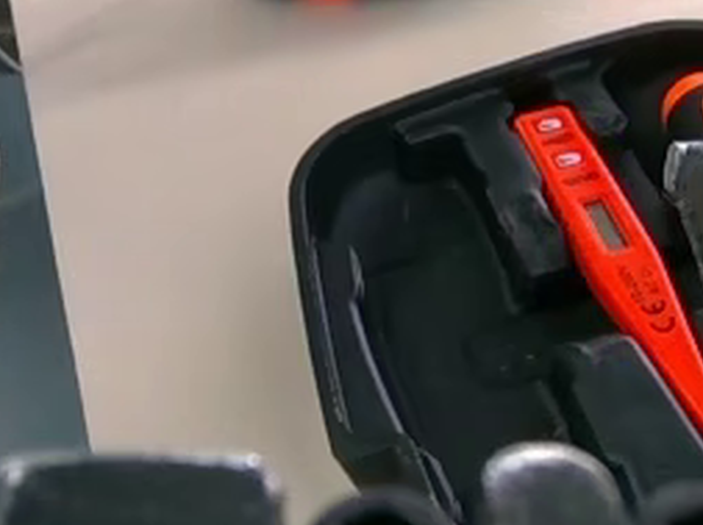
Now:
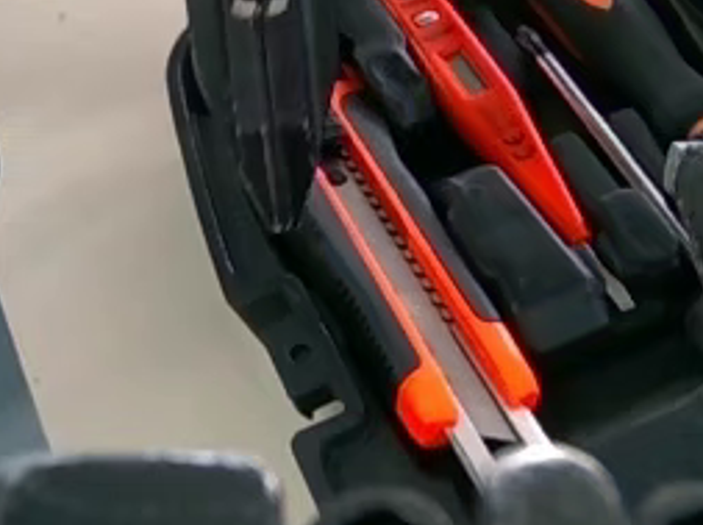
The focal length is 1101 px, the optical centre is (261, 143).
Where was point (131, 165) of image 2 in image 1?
[245, 280]
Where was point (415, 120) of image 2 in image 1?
[545, 271]
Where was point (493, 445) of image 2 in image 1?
out of view
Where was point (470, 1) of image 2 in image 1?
[615, 146]
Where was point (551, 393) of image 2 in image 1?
out of view
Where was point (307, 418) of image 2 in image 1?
out of view
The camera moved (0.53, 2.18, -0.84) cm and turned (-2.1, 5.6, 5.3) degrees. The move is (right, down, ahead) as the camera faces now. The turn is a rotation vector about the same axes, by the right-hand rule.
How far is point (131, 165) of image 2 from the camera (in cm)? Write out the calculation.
Same point in image 1: (245, 280)
Lens distortion: small
Without the rotation = (245, 280) rotated by (2.1, -5.6, -5.3) degrees = (148, 246)
Shift in y = 246 - 165 = 81 px
Pixels from centre = 246 - 143 = 103 px
Depth = (focal length * move down - pixels from centre * move ahead) / shift = (1101 * 2.18 - 103 * (-0.84)) / 81 = (2400.18 - (-86.52)) / 81 = 2486.7 / 81 = 30.7 cm
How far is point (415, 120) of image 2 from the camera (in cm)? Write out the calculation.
Same point in image 1: (545, 271)
Lens distortion: small
Without the rotation = (545, 271) rotated by (2.1, -5.6, -5.3) degrees = (441, 207)
Shift in y = 207 - 120 = 87 px
Pixels from centre = 207 - 143 = 64 px
Depth = (focal length * move down - pixels from centre * move ahead) / shift = (1101 * 2.18 - 64 * (-0.84)) / 87 = (2400.18 - (-53.76)) / 87 = 2453.94 / 87 = 28.2 cm
